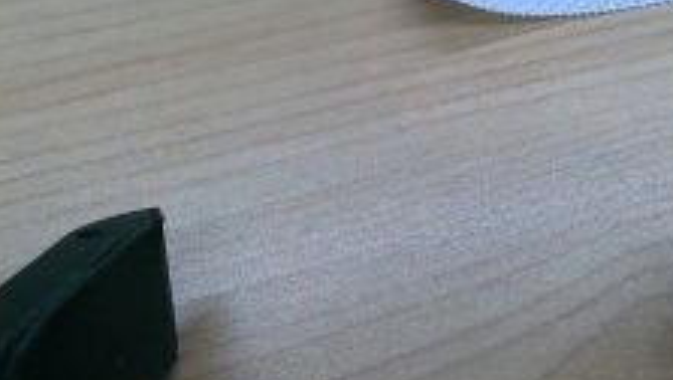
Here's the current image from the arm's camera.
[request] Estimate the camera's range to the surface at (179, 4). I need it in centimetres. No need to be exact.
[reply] Its depth is about 14cm.
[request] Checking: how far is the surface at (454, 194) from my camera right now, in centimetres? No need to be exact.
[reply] The surface at (454, 194) sits about 11cm away.
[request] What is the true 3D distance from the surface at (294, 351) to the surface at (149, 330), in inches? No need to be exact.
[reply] About 1in, straight-line.
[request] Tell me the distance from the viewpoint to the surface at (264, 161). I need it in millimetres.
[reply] The depth is 117mm.
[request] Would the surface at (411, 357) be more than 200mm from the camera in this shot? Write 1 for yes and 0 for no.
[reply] 0
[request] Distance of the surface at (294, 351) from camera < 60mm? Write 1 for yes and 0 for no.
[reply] 0
